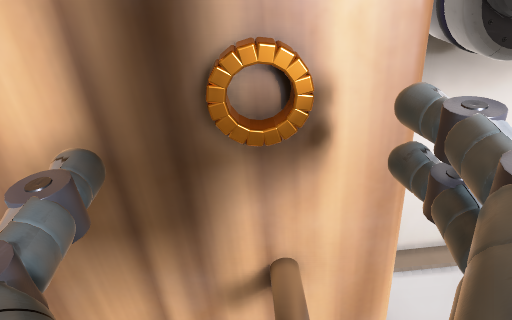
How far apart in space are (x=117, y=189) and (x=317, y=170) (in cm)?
11.5

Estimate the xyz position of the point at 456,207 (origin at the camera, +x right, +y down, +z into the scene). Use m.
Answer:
(0.057, 0.013, 0.098)

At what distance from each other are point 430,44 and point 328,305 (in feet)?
2.819

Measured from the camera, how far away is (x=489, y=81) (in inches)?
37.74

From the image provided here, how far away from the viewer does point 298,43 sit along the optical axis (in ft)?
0.534

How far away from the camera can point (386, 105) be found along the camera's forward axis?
7.10 inches

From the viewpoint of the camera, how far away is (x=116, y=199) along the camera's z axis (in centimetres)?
20.2

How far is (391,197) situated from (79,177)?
171 mm

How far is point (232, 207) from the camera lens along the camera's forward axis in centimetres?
20.9

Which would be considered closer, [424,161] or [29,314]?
[29,314]

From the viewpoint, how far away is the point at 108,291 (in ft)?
0.785

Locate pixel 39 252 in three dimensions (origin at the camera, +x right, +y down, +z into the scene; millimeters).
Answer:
(-53, 23, 85)

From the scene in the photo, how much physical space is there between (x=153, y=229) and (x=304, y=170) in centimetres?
9.9

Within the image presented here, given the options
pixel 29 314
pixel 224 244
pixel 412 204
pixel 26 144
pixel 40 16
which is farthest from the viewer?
pixel 412 204

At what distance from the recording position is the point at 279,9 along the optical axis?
0.155 m

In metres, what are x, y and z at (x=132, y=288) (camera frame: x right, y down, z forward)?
(-0.085, 0.089, 0.239)

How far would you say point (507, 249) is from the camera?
5.3 cm

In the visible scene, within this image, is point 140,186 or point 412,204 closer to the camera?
point 140,186

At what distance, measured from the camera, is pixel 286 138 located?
17.2 cm

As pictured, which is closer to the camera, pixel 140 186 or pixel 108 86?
pixel 108 86

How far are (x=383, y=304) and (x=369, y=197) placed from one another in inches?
4.11

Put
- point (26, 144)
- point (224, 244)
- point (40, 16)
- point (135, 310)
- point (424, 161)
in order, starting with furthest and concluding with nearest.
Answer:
1. point (135, 310)
2. point (224, 244)
3. point (26, 144)
4. point (40, 16)
5. point (424, 161)

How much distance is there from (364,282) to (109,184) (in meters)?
0.184
